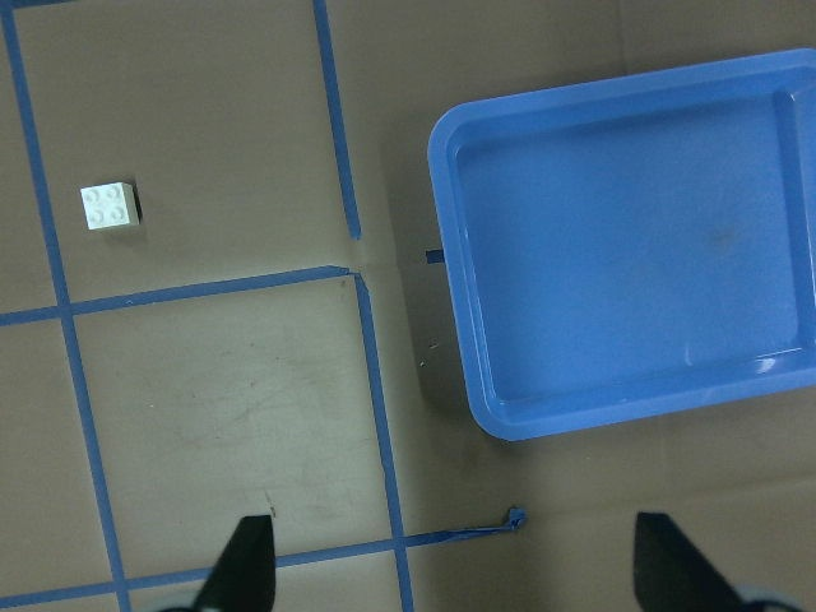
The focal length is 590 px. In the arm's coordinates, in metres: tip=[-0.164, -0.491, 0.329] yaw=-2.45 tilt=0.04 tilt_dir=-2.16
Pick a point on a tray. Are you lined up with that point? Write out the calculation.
Tray: pixel (631, 244)
Spot straight below the gripper: (410, 339)
Gap right in the picture ≈ 0.186 m
Gap up in the picture ≈ 0.079 m
Picture right, in the arm's axes = (cos(yaw), sin(yaw)) = (cos(-2.45), sin(-2.45)) = (-0.770, -0.638)
Picture up, in the arm's axes = (-sin(yaw), cos(yaw)) = (0.638, -0.770)
Move = gap right * picture right + gap up * picture up = 0.186 * (-0.770, -0.638) + 0.079 * (0.638, -0.770) = (-0.093, -0.179) m
Target = tip + move = (-0.164, -0.491) + (-0.093, -0.179) = (-0.257, -0.670) m
Distance to move = sqrt((-0.093)^2 + (-0.179)^2) = 0.202 m
Lined up (within 0.02 m)? 0.202 >= 0.02, so no
